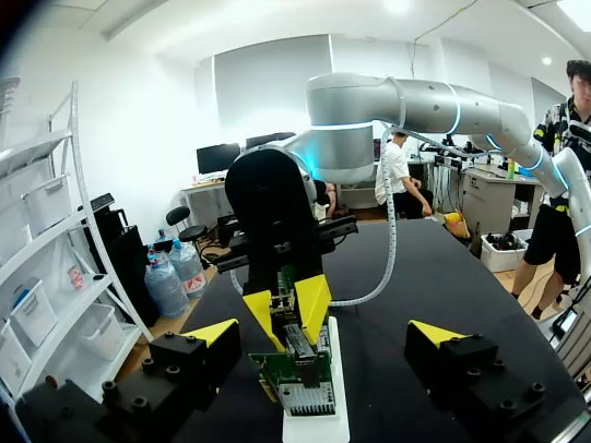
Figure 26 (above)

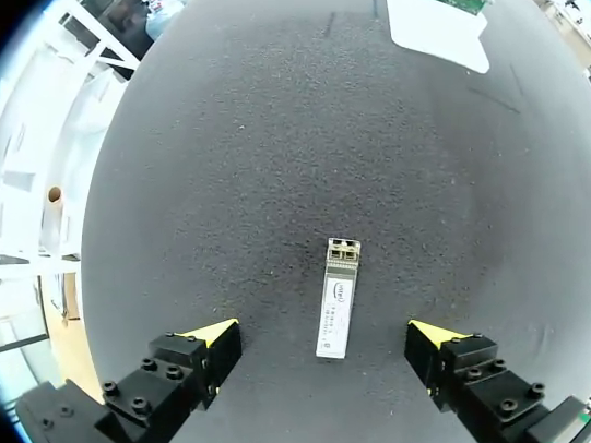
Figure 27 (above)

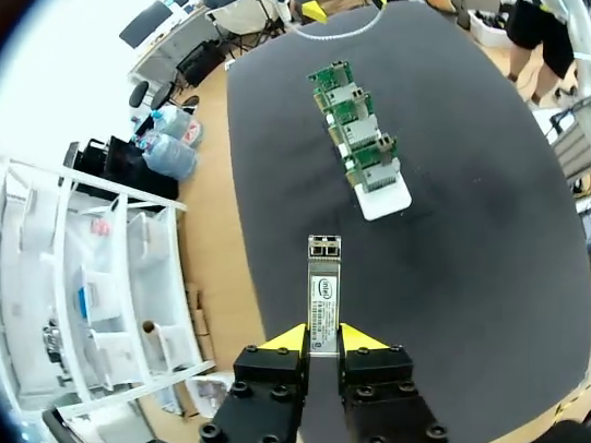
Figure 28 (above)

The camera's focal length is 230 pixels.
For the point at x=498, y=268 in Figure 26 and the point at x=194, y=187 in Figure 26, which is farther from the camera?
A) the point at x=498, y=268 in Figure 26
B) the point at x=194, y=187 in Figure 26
B) the point at x=194, y=187 in Figure 26
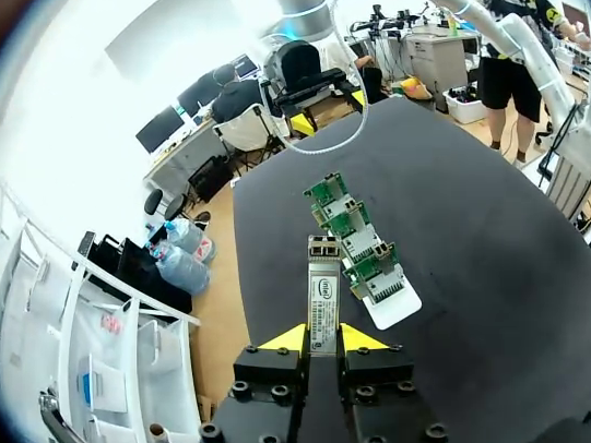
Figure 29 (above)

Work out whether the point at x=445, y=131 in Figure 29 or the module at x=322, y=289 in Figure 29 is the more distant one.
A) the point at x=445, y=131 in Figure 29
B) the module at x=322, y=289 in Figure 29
A) the point at x=445, y=131 in Figure 29
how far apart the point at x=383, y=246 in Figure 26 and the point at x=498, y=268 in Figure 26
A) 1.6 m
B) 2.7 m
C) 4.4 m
A) 1.6 m
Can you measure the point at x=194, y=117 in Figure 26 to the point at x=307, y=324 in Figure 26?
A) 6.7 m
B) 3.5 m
B) 3.5 m
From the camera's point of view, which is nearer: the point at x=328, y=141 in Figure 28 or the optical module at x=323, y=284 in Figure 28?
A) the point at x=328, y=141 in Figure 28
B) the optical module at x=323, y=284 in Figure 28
B) the optical module at x=323, y=284 in Figure 28
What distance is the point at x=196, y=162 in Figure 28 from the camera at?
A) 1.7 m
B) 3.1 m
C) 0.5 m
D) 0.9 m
A) 1.7 m
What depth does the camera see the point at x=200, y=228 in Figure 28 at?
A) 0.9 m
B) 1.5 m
B) 1.5 m
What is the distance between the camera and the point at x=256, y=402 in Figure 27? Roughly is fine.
0.1 m
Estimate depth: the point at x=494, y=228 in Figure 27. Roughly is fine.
0.1 m
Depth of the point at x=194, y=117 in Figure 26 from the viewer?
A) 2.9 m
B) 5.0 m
A) 2.9 m
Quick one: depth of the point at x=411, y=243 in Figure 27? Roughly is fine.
0.1 m
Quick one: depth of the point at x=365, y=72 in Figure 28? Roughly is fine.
0.4 m
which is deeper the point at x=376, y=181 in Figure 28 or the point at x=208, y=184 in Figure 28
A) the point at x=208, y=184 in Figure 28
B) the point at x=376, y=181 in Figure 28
A) the point at x=208, y=184 in Figure 28
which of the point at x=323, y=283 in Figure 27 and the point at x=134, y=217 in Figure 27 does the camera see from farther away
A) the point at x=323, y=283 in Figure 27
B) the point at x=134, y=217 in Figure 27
B) the point at x=134, y=217 in Figure 27
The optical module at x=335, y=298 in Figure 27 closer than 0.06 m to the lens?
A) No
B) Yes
A) No
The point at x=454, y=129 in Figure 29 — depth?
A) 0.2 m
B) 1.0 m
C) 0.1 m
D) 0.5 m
D) 0.5 m
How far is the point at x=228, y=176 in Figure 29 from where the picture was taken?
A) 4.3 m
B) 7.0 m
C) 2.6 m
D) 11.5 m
C) 2.6 m
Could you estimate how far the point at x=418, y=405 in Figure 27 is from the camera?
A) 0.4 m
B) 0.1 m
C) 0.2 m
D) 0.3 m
B) 0.1 m
